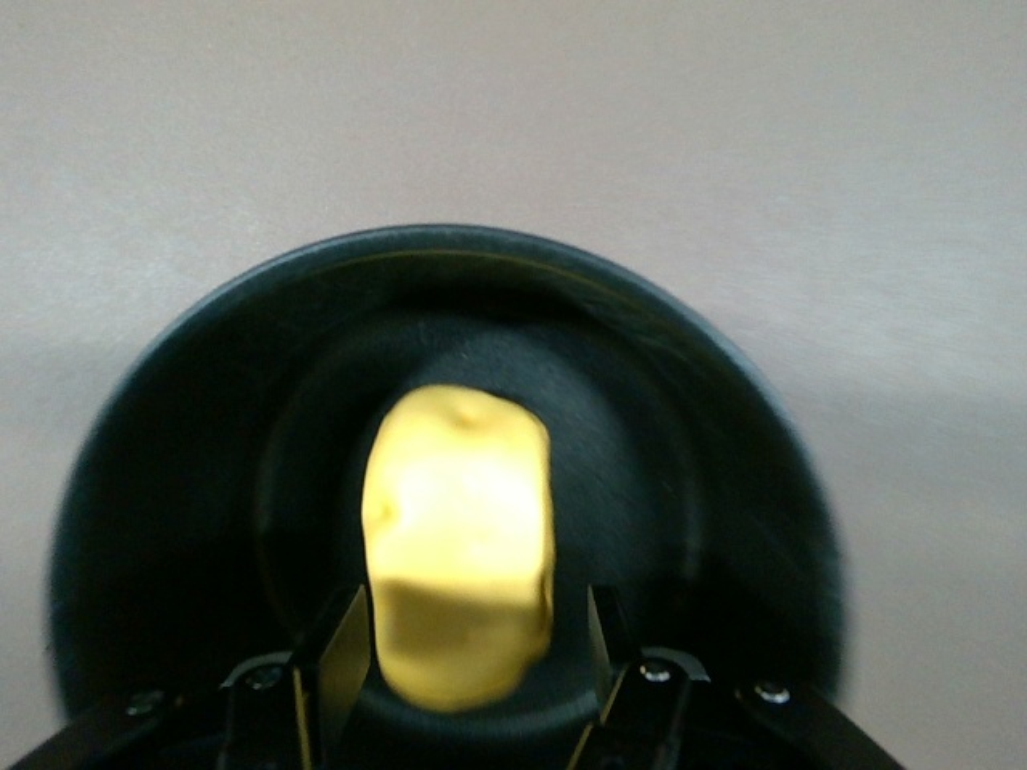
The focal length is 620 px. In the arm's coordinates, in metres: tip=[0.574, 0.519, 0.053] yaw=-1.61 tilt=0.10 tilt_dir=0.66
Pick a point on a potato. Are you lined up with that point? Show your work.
Potato: pixel (458, 538)
Spot straight below the gripper: (477, 607)
Gap right in the image: about -0.005 m
Gap up in the image: about 0.019 m
Image right, in the arm's axes = (cos(yaw), sin(yaw)) = (cos(-1.61), sin(-1.61)) = (-0.039, -0.999)
Image up, in the arm's axes = (-sin(yaw), cos(yaw)) = (0.999, -0.039)
Move = gap right * image right + gap up * image up = -0.005 * (-0.039, -0.999) + 0.019 * (0.999, -0.039) = (0.019, 0.004) m
Goal = tip + move = (0.574, 0.519) + (0.019, 0.004) = (0.593, 0.523) m
Length of the move = sqrt(0.019^2 + 0.004^2) = 0.019 m
Lined up (within 0.02 m)? 0.019 < 0.02, so yes
